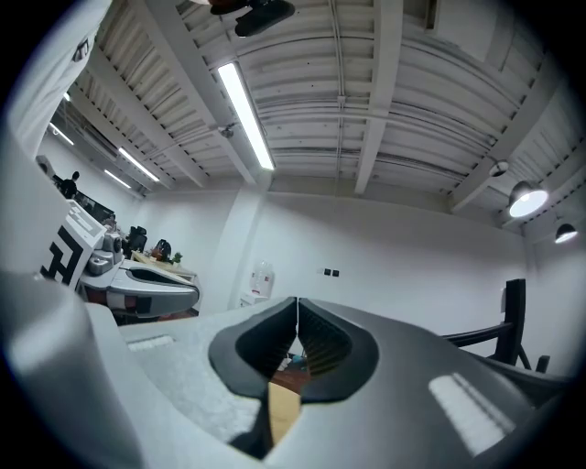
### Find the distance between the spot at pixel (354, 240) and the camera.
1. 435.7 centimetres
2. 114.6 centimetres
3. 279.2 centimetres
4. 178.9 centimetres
4. 178.9 centimetres

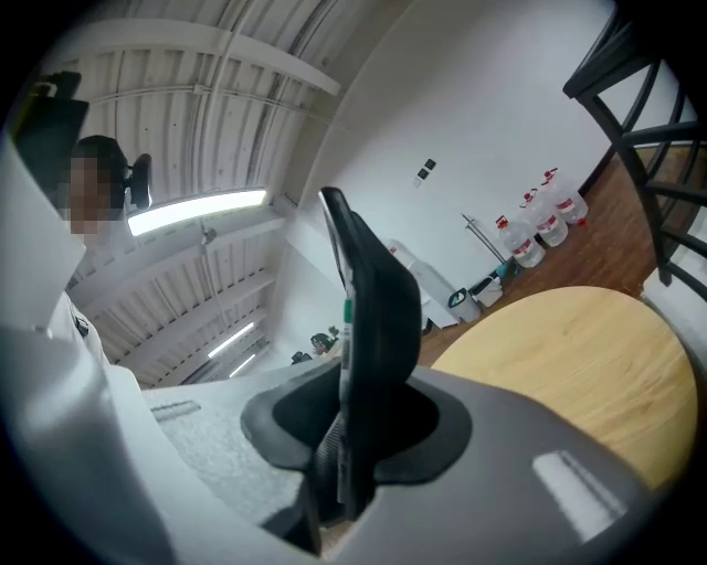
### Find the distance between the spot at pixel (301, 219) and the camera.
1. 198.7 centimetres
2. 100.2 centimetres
1. 198.7 centimetres

